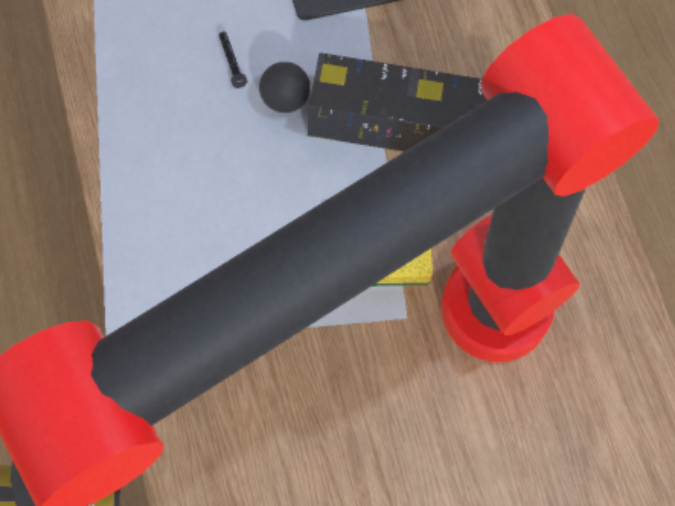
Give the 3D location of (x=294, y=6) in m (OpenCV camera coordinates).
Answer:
(-0.049, -0.284, 1.472)

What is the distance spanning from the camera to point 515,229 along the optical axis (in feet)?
3.475

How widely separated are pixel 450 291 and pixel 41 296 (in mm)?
926

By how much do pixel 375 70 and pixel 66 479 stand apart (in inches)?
27.36

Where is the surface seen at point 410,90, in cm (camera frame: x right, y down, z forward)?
(7.8, -17.4, 136.4)

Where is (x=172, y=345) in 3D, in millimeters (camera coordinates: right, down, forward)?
(-106, 59, 830)

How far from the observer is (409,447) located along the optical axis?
1.291 meters

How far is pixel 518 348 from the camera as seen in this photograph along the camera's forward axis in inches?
51.15

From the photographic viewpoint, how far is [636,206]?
214.4 centimetres

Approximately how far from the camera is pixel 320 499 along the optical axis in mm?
1267

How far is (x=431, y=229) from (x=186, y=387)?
0.193m

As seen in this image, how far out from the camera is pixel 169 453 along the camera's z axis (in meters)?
1.278

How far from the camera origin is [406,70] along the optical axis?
1373 mm

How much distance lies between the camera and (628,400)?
1.319 metres

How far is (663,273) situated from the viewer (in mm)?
2100
